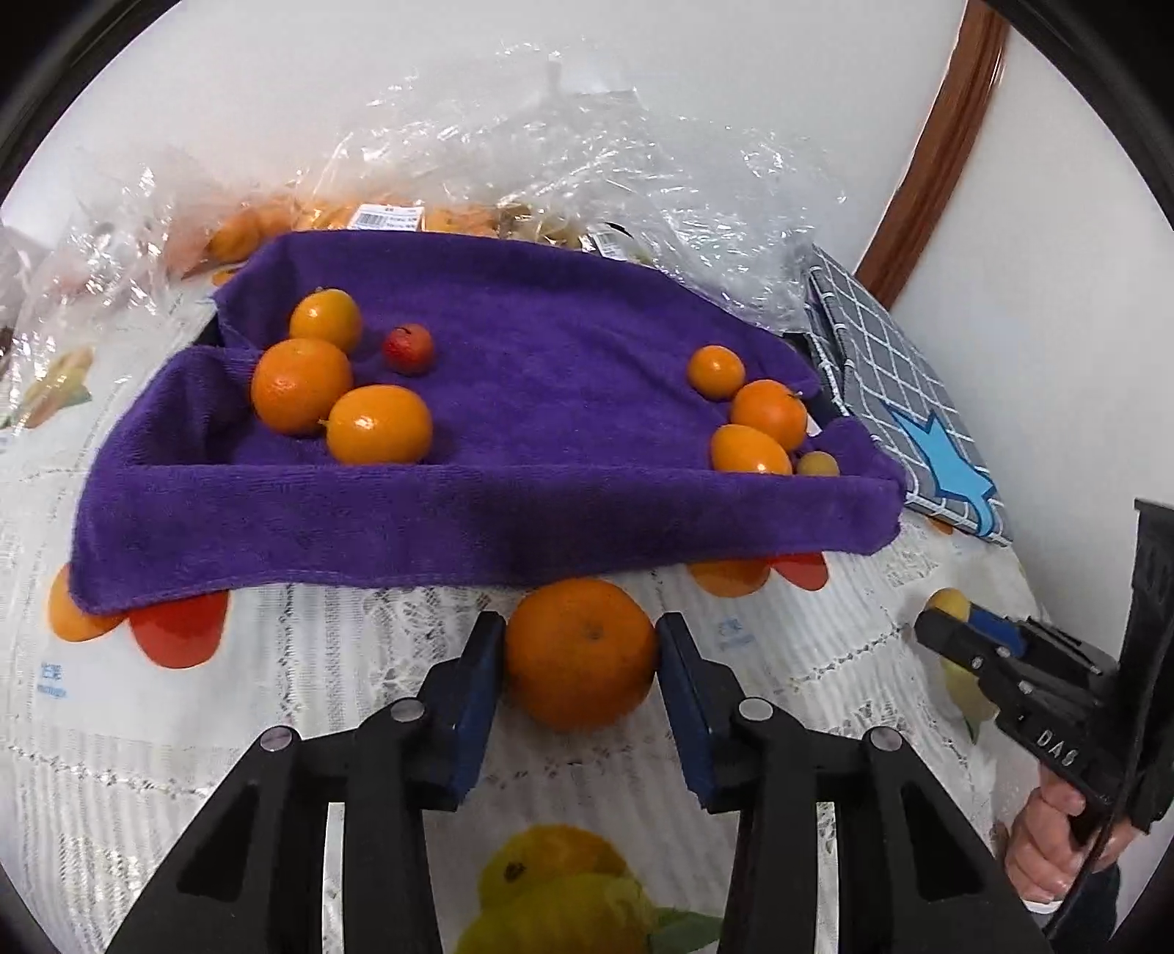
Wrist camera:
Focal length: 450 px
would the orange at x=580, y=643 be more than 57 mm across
No.
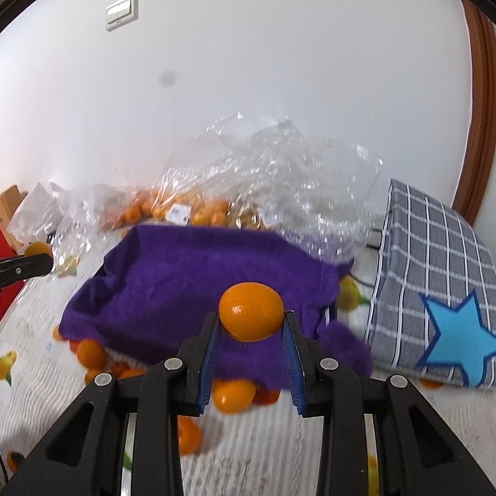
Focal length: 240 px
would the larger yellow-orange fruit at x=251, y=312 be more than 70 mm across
No.
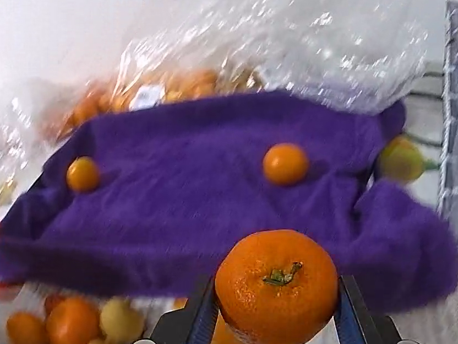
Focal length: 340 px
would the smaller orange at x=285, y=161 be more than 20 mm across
Yes.
